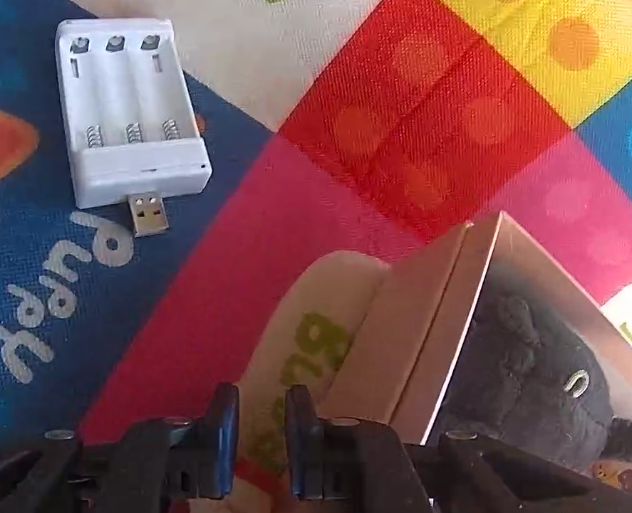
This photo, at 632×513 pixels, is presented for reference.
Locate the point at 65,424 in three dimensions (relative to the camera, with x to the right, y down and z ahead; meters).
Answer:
(-0.077, 0.053, 0.147)

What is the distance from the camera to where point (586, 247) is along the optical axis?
0.249 meters

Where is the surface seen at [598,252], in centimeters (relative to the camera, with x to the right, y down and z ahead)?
(14.8, -0.3, 25.0)

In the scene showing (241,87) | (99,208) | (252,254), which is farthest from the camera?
(241,87)

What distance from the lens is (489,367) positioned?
15.1 centimetres

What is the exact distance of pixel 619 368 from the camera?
19.1cm

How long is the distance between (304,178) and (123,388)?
11.4 centimetres

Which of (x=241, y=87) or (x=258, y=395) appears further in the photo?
(x=241, y=87)

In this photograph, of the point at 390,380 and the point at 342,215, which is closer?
the point at 390,380

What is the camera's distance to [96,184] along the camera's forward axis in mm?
163

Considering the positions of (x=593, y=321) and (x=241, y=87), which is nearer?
(x=593, y=321)

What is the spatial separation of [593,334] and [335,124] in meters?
0.139

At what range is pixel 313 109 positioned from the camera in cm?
22.7

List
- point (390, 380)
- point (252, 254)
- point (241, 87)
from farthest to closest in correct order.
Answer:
1. point (241, 87)
2. point (252, 254)
3. point (390, 380)

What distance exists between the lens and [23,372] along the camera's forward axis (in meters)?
0.146

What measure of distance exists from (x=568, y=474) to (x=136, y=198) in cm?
15.6

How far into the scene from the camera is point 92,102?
0.176 meters

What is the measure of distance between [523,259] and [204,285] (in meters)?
0.111

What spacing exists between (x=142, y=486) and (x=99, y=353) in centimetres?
10.2

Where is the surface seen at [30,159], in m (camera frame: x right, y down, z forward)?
(-0.102, -0.036, 0.170)

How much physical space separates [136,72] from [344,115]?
0.298 feet

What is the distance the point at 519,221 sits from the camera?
248 millimetres

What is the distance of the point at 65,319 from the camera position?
6.24 inches
